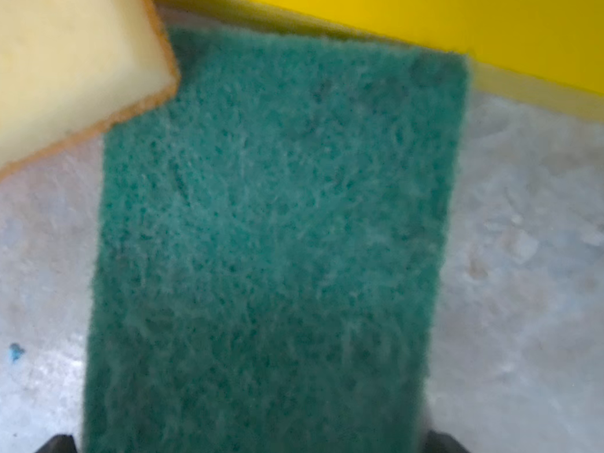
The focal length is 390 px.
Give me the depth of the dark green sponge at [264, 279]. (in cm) About 7.6 centimetres from the camera.
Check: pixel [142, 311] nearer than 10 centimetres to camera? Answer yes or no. yes
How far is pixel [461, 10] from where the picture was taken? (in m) I'd say 0.084 metres.
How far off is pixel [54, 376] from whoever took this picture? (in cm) 9.1 centimetres.
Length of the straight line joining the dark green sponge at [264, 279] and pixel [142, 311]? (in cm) ~2.6 centimetres
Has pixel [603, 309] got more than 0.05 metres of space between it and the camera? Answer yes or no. yes
